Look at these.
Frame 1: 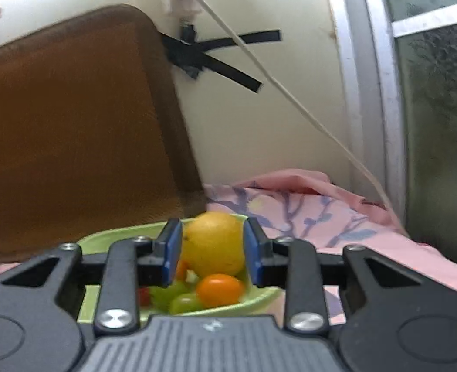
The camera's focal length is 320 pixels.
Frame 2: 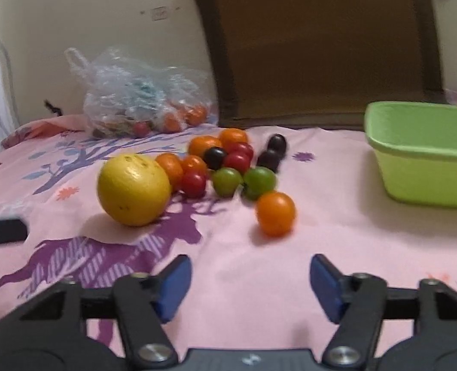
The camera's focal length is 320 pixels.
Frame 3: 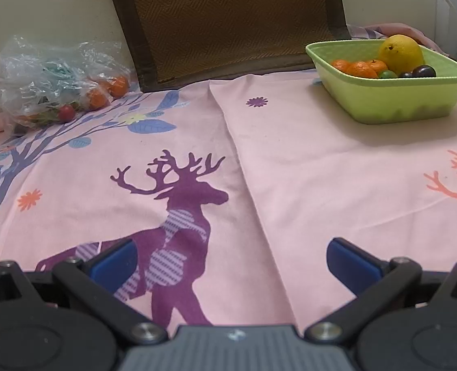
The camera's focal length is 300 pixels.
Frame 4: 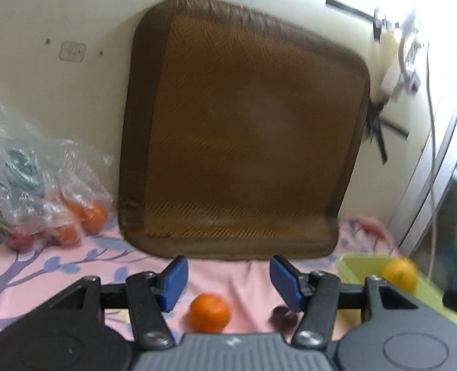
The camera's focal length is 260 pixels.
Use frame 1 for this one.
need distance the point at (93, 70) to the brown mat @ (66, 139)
I'd say 105mm.
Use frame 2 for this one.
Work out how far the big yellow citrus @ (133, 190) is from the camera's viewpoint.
238mm or so.
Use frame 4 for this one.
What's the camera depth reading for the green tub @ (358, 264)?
309mm from the camera.
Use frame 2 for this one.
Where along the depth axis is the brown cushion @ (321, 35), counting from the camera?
Roughly 436mm from the viewpoint.
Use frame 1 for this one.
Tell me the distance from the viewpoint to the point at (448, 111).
About 344mm.
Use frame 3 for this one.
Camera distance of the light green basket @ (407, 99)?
Its depth is about 239mm.
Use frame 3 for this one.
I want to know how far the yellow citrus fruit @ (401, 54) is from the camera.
About 302mm.
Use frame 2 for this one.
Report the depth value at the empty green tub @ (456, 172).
The depth is 189mm.
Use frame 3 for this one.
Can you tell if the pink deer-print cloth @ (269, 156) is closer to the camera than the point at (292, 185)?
no
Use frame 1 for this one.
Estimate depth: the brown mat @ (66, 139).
About 412mm from the camera.
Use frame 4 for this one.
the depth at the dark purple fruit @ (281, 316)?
About 222mm.
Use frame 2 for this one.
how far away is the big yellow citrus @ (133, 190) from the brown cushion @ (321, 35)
Just about 372mm.
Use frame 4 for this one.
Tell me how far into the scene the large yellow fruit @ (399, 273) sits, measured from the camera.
Somewhere near 288mm.
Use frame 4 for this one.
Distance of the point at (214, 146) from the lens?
334mm from the camera.
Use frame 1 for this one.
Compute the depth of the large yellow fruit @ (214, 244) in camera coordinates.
I'd say 262mm.
